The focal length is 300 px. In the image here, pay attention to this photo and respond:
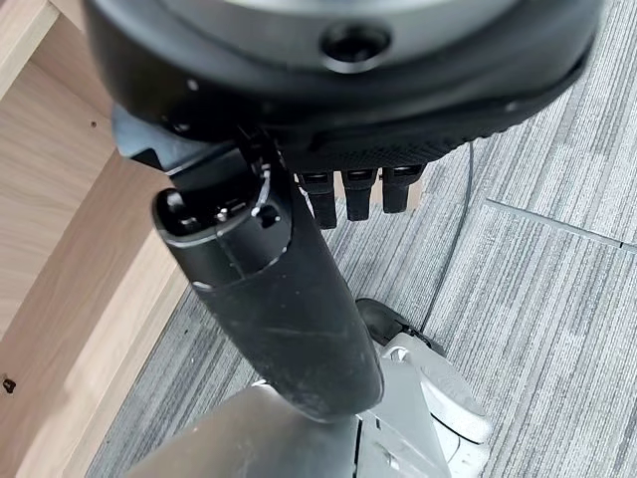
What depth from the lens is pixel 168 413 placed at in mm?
564

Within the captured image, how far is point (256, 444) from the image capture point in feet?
0.362

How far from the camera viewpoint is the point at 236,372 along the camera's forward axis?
55.8 cm

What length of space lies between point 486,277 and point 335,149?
0.540m

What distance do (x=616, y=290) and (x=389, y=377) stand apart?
493mm

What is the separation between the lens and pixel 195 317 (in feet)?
1.963

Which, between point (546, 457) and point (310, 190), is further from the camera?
point (546, 457)

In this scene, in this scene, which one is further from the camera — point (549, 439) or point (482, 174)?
point (482, 174)

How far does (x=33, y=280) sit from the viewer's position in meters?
0.612

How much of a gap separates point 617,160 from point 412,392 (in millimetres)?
607

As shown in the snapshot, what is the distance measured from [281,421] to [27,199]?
2.240 feet

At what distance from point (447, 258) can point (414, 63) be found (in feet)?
1.773

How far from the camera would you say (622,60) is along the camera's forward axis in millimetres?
562

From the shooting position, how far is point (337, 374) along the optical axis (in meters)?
0.100

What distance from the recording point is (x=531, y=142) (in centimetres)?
56.3

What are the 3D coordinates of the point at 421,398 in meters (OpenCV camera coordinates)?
(0.076, 0.111, 0.220)

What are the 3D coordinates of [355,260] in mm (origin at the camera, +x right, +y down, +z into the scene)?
(73, 23, 569)

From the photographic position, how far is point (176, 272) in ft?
1.896

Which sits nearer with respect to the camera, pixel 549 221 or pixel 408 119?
pixel 408 119

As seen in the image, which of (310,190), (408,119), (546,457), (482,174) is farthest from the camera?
(482,174)

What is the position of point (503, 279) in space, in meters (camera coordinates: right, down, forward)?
(0.316, 0.053, 0.511)

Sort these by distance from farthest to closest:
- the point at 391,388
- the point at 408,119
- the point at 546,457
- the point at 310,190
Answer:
the point at 546,457 → the point at 391,388 → the point at 310,190 → the point at 408,119

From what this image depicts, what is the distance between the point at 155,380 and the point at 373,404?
604 mm
